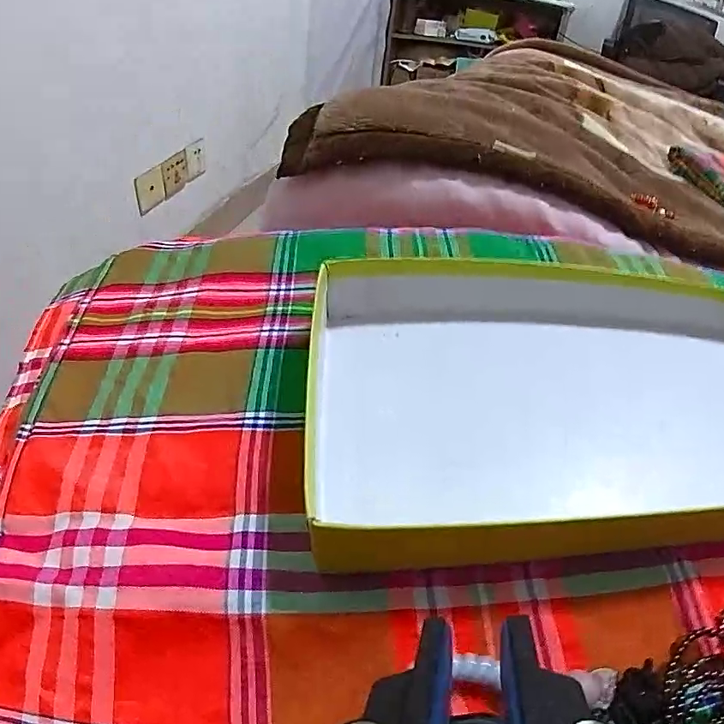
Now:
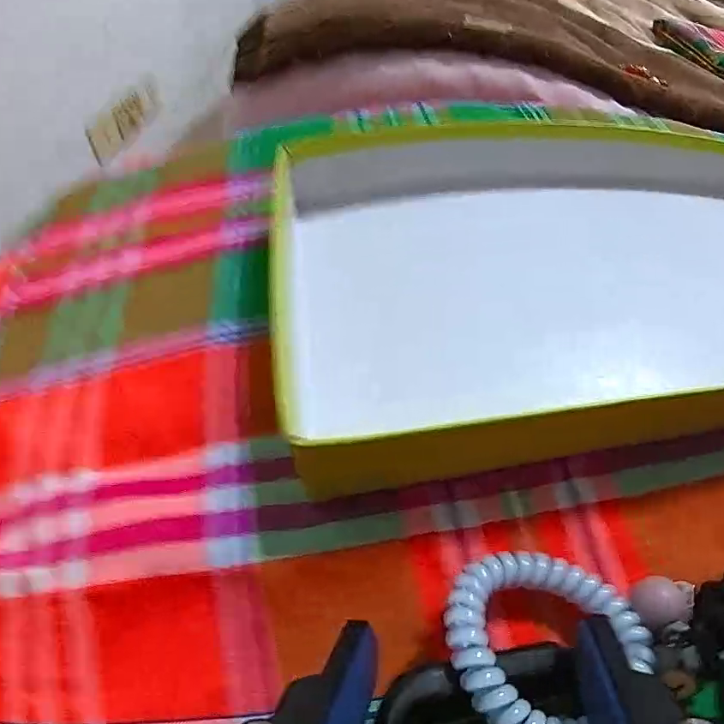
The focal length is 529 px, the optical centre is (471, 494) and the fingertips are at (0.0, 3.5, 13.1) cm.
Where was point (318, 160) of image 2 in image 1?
[353, 280]
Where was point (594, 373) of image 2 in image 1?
[562, 493]
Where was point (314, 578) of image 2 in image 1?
[312, 634]
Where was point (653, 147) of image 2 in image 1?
[645, 292]
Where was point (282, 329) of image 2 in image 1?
[311, 425]
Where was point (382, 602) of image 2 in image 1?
[364, 660]
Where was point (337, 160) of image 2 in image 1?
[369, 282]
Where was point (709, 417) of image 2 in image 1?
[657, 536]
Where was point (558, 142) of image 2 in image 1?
[563, 283]
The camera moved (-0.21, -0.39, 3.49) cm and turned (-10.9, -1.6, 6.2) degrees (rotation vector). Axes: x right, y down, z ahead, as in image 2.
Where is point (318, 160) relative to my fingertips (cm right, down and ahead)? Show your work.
Same point in image 1: (353, 280)
Lens distortion: too large to triangulate
Estimated depth ≈ 18.4 cm
Right of the camera ≈ -6.5 cm
Down from the camera ≈ -14.1 cm
From the fingertips = (right, down, depth) − fingertips = (-6.5, -14.1, 18.4) − (0.0, 3.5, 13.1) = (-6.5, -17.6, 5.3) cm
Would the fingertips close on that exact spot? no
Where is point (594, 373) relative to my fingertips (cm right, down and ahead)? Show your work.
Same point in image 1: (562, 493)
Lens distortion: too large to triangulate
Estimated depth ≈ 17.3 cm
Right of the camera ≈ 4.2 cm
Down from the camera ≈ -4.1 cm
From the fingertips = (right, down, depth) − fingertips = (4.2, -4.1, 17.3) − (0.0, 3.5, 13.1) = (4.2, -7.6, 4.2) cm
Would the fingertips close on that exact spot? no
